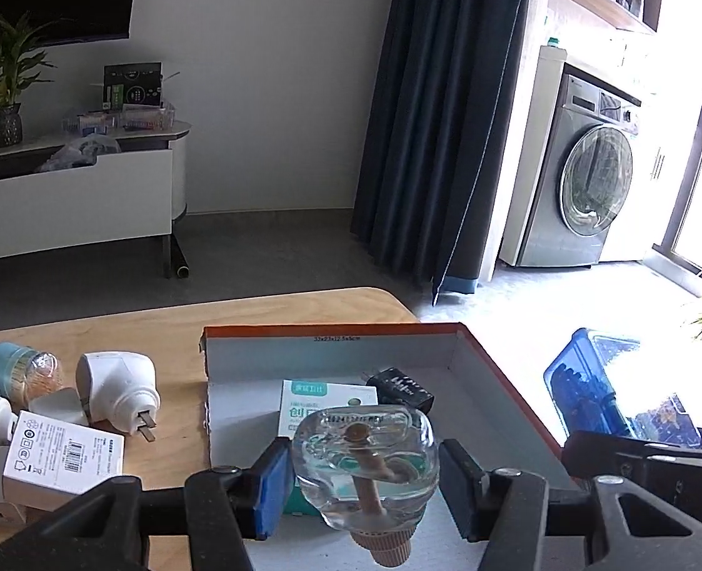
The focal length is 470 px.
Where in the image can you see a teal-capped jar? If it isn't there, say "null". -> (x=19, y=363)
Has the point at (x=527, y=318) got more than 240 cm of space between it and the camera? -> No.
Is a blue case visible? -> Yes.
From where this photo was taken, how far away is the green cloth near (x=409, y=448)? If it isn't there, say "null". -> null
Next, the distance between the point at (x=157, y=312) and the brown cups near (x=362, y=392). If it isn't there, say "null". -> null
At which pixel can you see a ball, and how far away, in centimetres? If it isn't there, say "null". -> null
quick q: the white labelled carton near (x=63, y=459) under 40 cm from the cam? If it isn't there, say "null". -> Yes.
